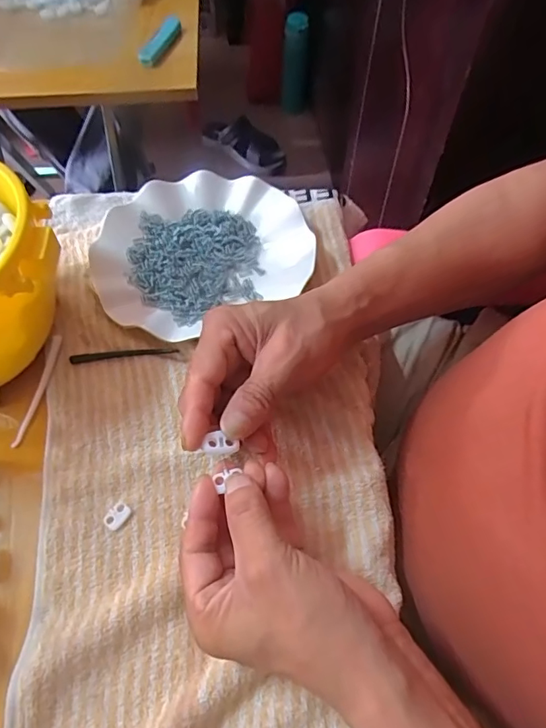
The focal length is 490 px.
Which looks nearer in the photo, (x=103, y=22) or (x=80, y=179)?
(x=103, y=22)

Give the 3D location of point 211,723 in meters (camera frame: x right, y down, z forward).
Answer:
(-0.034, 0.197, 0.249)

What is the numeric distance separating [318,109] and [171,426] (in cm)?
127.8

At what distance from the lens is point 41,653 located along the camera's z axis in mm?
257

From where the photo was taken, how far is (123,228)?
0.438 meters

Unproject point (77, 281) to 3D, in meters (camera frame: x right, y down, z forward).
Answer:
(-0.171, -0.068, 0.423)

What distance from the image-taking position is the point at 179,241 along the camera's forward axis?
0.437 meters

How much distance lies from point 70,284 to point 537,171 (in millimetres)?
380

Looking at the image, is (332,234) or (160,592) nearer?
(160,592)

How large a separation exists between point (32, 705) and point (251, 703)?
12.1 cm

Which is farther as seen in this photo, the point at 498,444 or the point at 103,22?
the point at 103,22

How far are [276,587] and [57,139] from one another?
3.300 feet

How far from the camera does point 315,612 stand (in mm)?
212

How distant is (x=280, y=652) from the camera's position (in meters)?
0.213

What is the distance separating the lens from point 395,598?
297mm

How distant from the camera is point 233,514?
24.6 centimetres

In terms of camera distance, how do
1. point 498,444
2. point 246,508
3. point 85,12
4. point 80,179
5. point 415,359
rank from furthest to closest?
point 80,179, point 85,12, point 415,359, point 498,444, point 246,508

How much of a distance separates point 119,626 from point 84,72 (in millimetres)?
587

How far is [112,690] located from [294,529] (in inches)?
5.48

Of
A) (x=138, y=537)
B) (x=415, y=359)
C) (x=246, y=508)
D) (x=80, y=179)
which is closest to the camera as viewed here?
(x=246, y=508)

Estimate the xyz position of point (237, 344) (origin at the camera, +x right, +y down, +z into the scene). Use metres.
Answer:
(-0.024, -0.009, 0.301)

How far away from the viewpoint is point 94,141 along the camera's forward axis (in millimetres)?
1005

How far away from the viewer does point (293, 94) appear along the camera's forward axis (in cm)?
149.1
